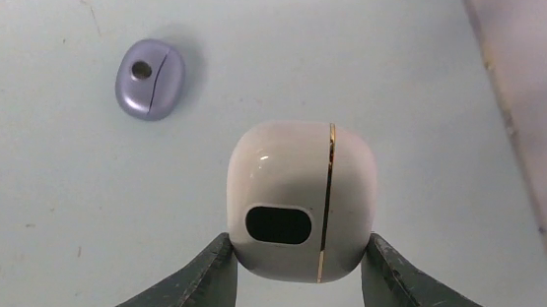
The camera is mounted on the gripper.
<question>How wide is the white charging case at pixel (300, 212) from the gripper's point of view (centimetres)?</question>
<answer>4.2 cm.</answer>
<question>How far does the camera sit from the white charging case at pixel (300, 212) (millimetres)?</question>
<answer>120 mm.</answer>
